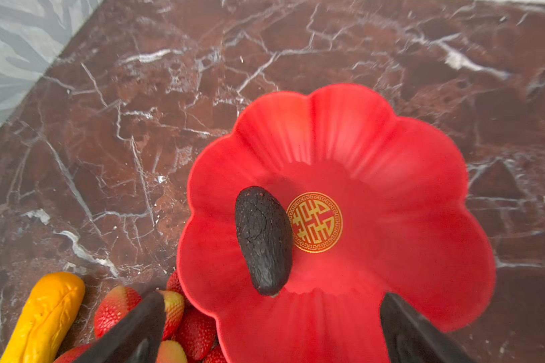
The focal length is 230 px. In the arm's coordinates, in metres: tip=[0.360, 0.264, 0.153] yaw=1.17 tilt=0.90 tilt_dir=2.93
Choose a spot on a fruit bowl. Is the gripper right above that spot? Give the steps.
Fruit bowl: pixel (374, 145)
Where the gripper would land: (300, 288)
Error right in the picture ~ 0.085 m
Error up in the picture ~ 0.124 m
Picture right, in the arm's axes = (cos(yaw), sin(yaw)) = (cos(1.17), sin(1.17)) = (0.390, 0.921)
Picture up, in the arm's axes = (-sin(yaw), cos(yaw)) = (-0.921, 0.390)
Move = error right * picture right + error up * picture up = 0.085 * (0.390, 0.921) + 0.124 * (-0.921, 0.390) = (-0.081, 0.127) m
New position = tip + move = (0.360, 0.264) + (-0.081, 0.127) = (0.279, 0.391) m
Length of the move = sqrt((-0.081)**2 + 0.127**2) = 0.151 m
Lined up (within 0.02 m)? 0.151 >= 0.02, so no
